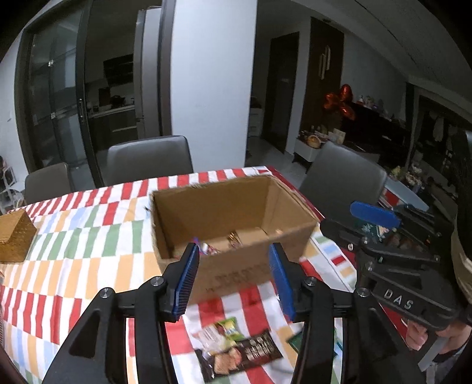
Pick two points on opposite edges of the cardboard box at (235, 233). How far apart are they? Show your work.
Physical size ≈ 19.2 cm
Edge pixels: (227, 180), (244, 288)
Apparent size = sqrt((244 - 227)^2 + (288 - 180)^2) = 109 px
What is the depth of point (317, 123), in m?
2.31
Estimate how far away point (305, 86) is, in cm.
195.8
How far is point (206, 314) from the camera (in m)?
0.26
